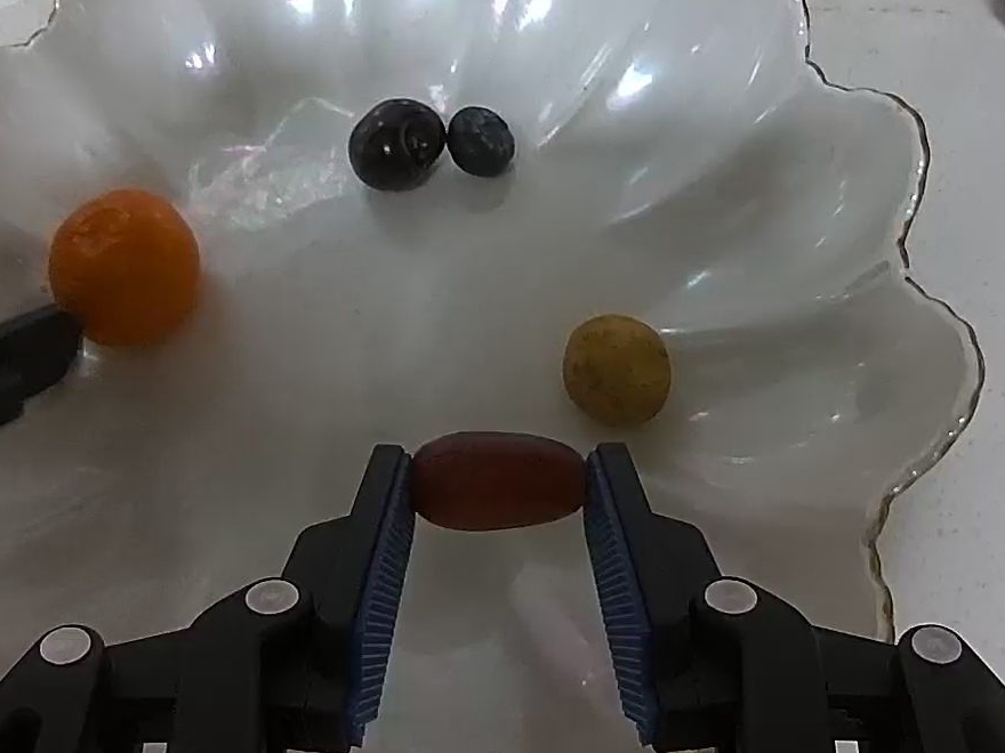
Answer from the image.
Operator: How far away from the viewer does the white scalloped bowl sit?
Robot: ~18.7 centimetres
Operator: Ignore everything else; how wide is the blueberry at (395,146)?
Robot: ~2.7 centimetres
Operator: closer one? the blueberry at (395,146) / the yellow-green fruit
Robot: the yellow-green fruit
